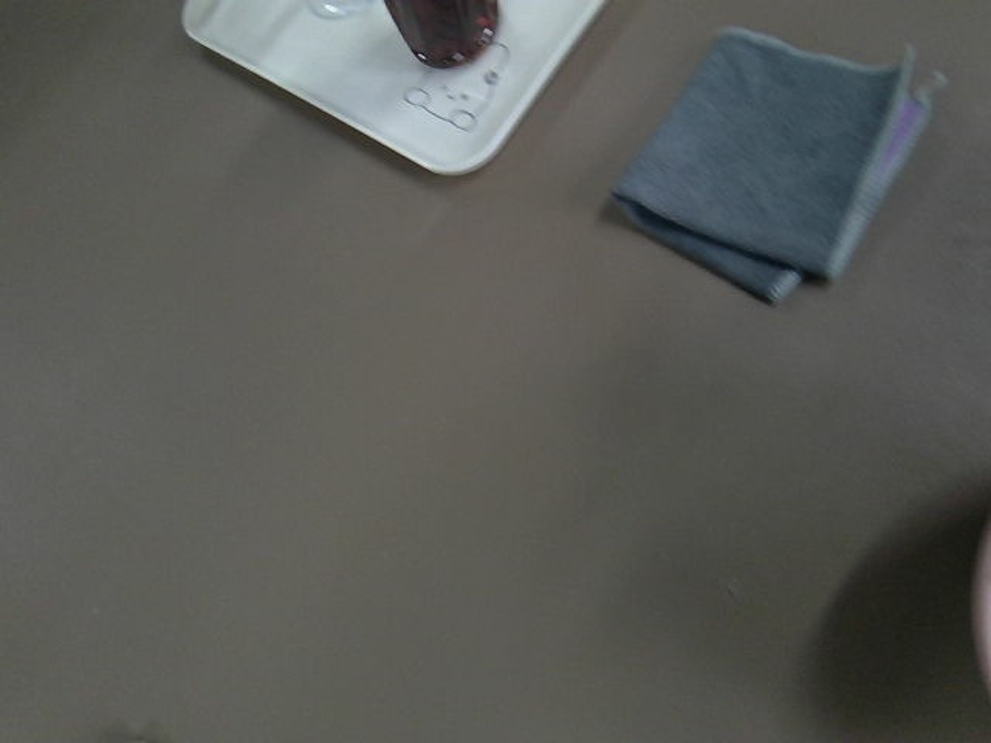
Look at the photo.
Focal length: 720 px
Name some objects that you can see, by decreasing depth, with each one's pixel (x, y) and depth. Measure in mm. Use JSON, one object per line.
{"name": "white tray", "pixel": [358, 68], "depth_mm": 500}
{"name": "gray cloth", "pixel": [773, 163], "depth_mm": 391}

